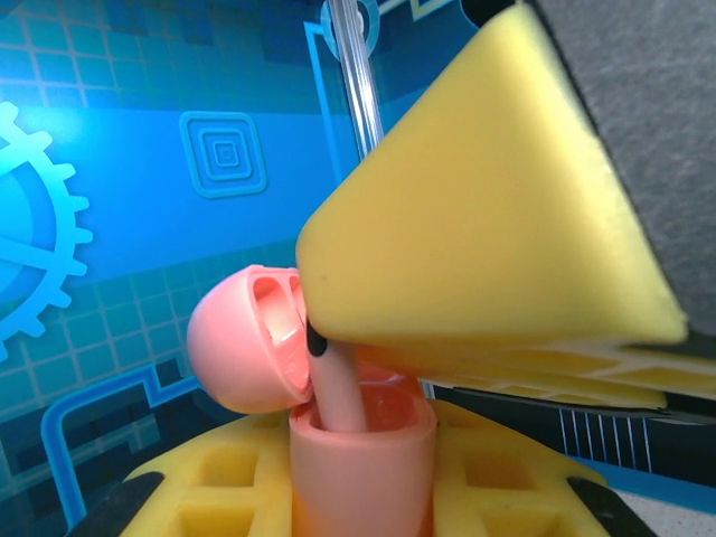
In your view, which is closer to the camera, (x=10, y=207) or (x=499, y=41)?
(x=499, y=41)

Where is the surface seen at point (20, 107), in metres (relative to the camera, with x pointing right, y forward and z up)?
(-0.344, 0.439, 0.163)

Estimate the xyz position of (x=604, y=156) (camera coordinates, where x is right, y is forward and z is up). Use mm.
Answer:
(20, 35, 9)

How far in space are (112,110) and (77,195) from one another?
110 mm

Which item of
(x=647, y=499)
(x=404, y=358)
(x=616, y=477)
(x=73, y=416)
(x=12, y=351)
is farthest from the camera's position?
(x=616, y=477)

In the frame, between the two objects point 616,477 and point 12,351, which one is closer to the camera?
point 12,351

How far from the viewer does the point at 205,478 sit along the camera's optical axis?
2.62 inches

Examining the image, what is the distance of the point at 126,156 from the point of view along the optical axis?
507mm

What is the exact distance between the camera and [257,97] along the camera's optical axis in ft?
2.10

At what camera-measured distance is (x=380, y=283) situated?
46 mm

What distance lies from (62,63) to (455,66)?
1.884 feet

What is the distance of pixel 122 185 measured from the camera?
0.50 meters

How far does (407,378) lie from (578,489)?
0.098ft

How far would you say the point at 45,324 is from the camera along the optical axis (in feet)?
1.45

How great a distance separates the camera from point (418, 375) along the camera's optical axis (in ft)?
0.25

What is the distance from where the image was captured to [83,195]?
1.552 ft

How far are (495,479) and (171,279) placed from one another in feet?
1.74

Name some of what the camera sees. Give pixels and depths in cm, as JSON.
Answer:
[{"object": "pink charging case", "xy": [360, 471], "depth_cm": 5.7}]
